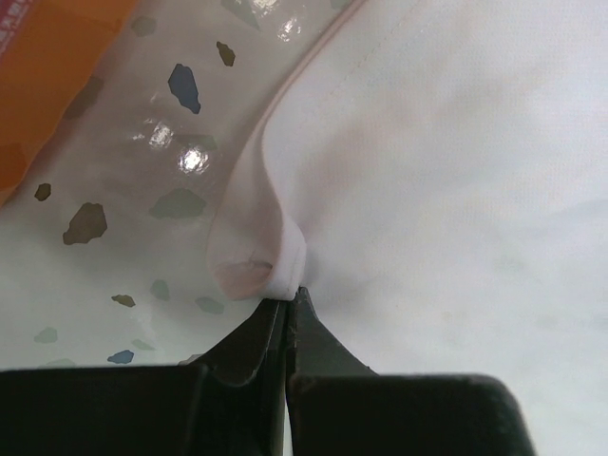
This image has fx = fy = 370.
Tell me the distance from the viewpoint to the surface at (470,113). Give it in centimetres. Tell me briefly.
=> Close to 13.3 centimetres.
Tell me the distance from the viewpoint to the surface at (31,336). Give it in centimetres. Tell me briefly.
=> Close to 15.0 centimetres.
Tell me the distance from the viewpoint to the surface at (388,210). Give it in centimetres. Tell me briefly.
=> Close to 14.3 centimetres.
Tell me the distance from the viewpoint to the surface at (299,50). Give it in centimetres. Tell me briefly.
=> Close to 12.3 centimetres.
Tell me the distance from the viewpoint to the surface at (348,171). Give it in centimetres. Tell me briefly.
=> Close to 13.8 centimetres.
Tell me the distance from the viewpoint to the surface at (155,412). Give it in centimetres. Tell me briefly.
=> Close to 3.1 centimetres.
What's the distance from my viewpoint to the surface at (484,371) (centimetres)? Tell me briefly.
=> I'd estimate 17.3 centimetres.
